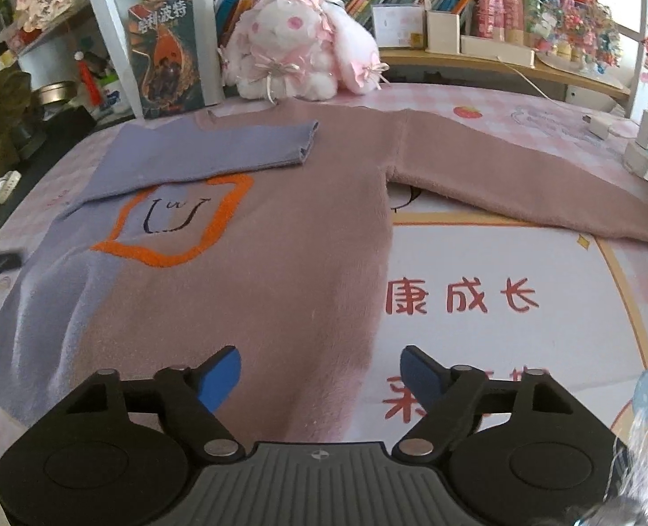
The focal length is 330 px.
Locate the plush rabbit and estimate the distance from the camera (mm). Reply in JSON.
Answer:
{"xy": [298, 43], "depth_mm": 361}

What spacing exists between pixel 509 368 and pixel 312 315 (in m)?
0.12

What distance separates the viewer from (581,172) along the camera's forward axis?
0.825 feet

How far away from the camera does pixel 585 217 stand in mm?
212

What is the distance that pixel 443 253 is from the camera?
0.21 meters

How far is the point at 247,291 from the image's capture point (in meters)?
0.20

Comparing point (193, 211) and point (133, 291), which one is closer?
point (133, 291)

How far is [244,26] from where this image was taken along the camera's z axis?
37.6cm

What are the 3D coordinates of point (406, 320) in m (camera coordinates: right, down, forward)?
(0.047, 0.033, 0.185)

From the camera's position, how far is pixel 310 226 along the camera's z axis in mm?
233

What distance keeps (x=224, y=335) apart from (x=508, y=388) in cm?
14.9

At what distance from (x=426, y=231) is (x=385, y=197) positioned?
0.04 meters

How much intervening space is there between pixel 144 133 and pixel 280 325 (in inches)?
15.64

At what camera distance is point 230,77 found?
0.44 m

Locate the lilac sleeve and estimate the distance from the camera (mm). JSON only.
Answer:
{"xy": [222, 152], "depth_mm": 332}

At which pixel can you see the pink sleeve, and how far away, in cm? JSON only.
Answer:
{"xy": [529, 181], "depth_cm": 24.9}

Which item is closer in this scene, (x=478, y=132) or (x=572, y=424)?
(x=572, y=424)

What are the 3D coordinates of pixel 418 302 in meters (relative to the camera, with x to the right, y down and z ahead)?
(0.057, 0.023, 0.192)

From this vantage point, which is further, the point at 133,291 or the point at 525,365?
the point at 133,291

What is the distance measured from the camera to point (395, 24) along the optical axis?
16.73 inches
